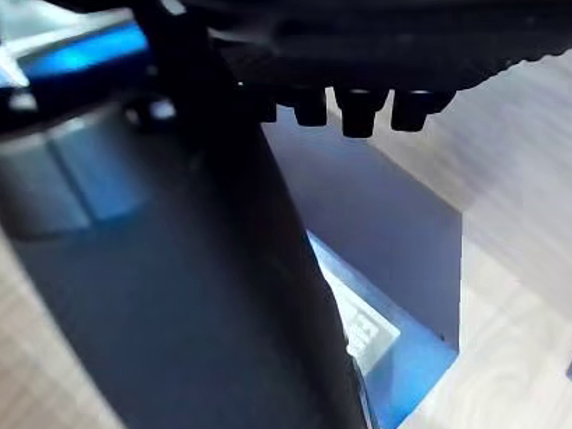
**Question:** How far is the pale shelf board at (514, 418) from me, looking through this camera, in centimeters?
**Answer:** around 32.5cm

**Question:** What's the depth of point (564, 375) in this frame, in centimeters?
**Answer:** around 33.2cm

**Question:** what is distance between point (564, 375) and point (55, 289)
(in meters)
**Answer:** around 0.396m

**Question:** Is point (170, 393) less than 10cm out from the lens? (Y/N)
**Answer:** Y

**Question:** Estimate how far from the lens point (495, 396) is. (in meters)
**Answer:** around 0.330m

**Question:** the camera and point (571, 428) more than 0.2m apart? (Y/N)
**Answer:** Y

